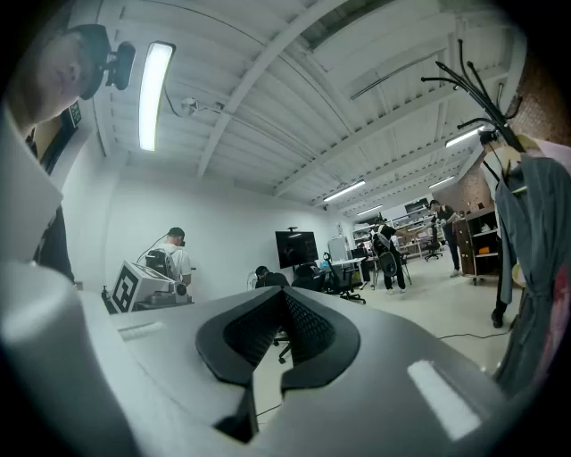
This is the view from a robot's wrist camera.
> Give the depth of the surface at (313, 146) relative to the camera.
a: 0.92 m b: 1.41 m c: 2.16 m
c
> Which is closer to the camera if you compare the surface at (360, 113) and the surface at (285, 255)?
a: the surface at (360, 113) b: the surface at (285, 255)
a
> Quick one: depth of the surface at (384, 115)?
a: 0.82 m b: 0.45 m c: 1.48 m
c
> Give me the range from the camera to the surface at (274, 211).
a: 3.20 m b: 0.31 m c: 0.67 m d: 1.46 m
a
